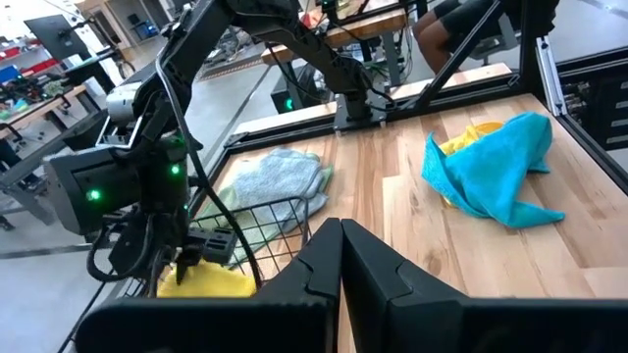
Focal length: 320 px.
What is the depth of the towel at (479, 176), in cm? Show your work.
Physical size ≈ 18.0 cm
Opposite edges: (429, 184), (547, 166)
Size in the image = √((547 − 429)² + (184 − 166)²) = 119 px
Depth = focal length × physical size ÷ size in the image = 320 × 18.0 ÷ 119 = 48.4 cm
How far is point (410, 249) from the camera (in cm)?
45.6
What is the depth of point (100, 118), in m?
3.293
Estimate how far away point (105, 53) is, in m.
4.295
